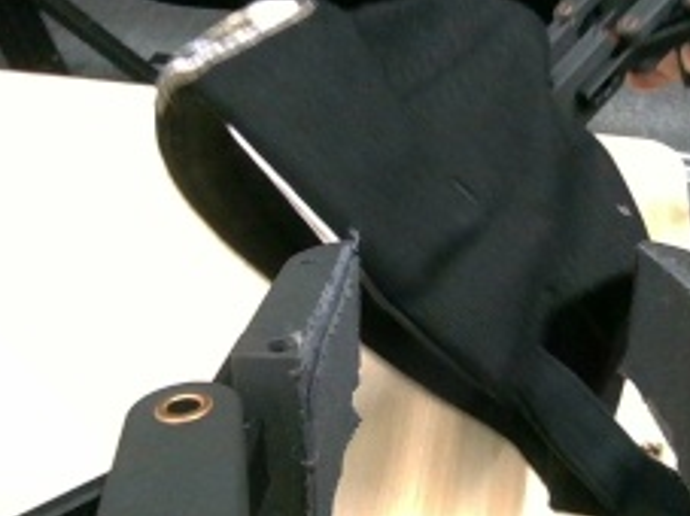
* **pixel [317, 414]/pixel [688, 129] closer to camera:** pixel [317, 414]
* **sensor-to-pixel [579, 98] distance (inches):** 8.6
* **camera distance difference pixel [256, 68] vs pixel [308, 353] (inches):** 2.5
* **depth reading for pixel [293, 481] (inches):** 3.1
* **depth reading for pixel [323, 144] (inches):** 5.5
